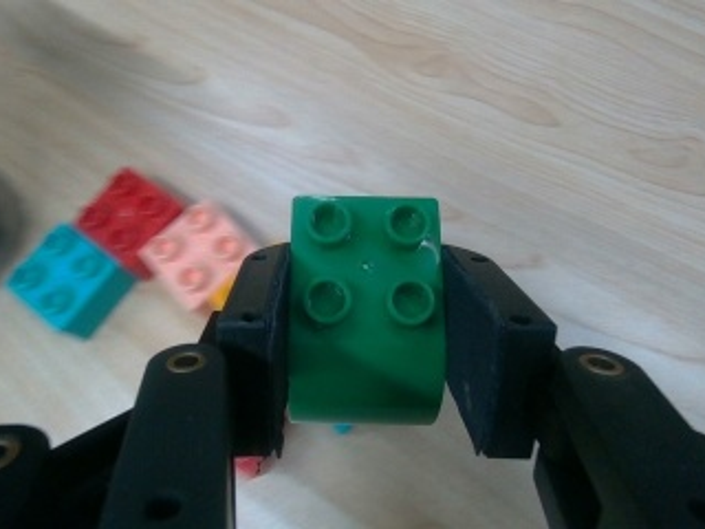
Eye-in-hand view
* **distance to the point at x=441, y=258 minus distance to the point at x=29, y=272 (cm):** -5.4
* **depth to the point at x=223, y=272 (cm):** 16.5
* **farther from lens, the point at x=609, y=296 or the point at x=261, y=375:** point at x=609, y=296
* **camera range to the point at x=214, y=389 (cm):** 6.5
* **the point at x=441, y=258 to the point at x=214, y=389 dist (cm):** 6.4
